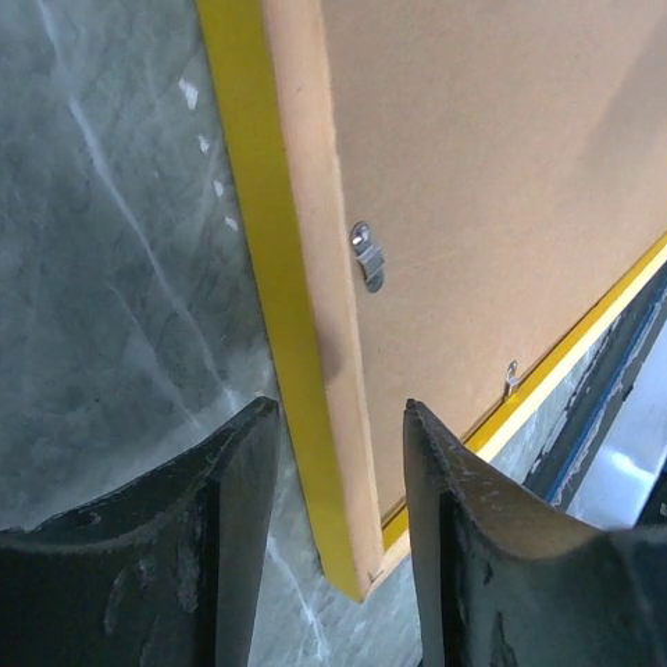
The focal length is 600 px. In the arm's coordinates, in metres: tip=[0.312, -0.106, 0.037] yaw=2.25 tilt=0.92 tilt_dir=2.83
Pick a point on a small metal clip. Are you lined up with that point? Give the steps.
Small metal clip: at (371, 260)
Going straight down, the gripper lands at: (287, 381)
Gap right in the picture ~ 0.032 m
Gap up in the picture ~ 0.027 m
Picture right, in the arm's axes = (cos(yaw), sin(yaw)) = (cos(2.25), sin(2.25)) = (-0.628, 0.778)
Picture up, in the arm's axes = (-sin(yaw), cos(yaw)) = (-0.778, -0.628)
Move = gap right * picture right + gap up * picture up = 0.032 * (-0.628, 0.778) + 0.027 * (-0.778, -0.628) = (-0.041, 0.008) m
New position = tip + move = (0.312, -0.106) + (-0.041, 0.008) = (0.271, -0.098) m
Distance to move = sqrt((-0.041)**2 + 0.008**2) = 0.042 m
Lined up (within 0.02 m)? 0.042 >= 0.02, so no
